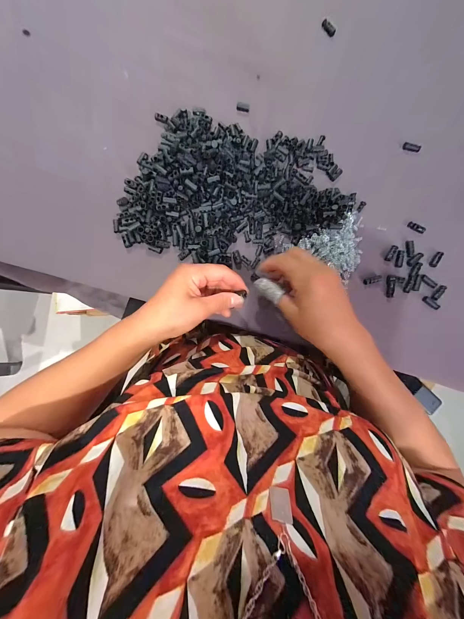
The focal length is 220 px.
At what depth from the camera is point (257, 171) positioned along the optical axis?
320 millimetres

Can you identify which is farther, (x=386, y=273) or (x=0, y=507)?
(x=386, y=273)

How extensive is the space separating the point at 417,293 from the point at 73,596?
0.456m

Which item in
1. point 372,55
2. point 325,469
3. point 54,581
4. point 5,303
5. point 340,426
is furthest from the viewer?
point 5,303

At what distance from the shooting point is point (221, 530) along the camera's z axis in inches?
5.65

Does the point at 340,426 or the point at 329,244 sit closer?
the point at 340,426

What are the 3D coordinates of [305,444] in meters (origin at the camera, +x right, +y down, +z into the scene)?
(0.064, 0.116, 0.194)

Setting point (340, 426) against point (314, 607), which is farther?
point (340, 426)

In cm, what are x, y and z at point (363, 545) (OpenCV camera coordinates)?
(9.1, 16.3, 15.5)

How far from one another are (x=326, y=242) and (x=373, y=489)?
281mm

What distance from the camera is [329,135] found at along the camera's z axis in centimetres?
49.3

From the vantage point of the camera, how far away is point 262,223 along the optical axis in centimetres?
33.2

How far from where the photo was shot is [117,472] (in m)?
0.147

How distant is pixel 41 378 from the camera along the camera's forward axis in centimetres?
25.2

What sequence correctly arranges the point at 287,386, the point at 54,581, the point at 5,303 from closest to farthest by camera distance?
the point at 54,581
the point at 287,386
the point at 5,303

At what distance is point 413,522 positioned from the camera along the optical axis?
172 mm

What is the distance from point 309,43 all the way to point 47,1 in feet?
1.501

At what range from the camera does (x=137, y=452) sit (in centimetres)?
16.5

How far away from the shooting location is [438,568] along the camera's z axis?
15.2 centimetres

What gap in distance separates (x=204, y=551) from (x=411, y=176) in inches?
21.68

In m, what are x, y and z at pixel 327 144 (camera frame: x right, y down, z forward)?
(0.212, -0.365, 0.496)

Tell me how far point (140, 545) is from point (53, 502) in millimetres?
60

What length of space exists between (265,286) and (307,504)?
205mm
